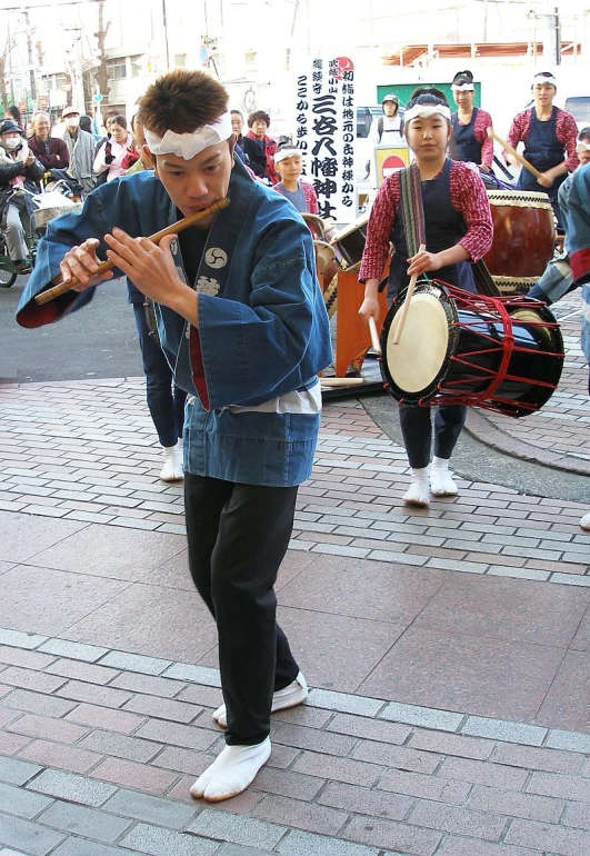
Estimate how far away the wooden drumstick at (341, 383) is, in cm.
701.6
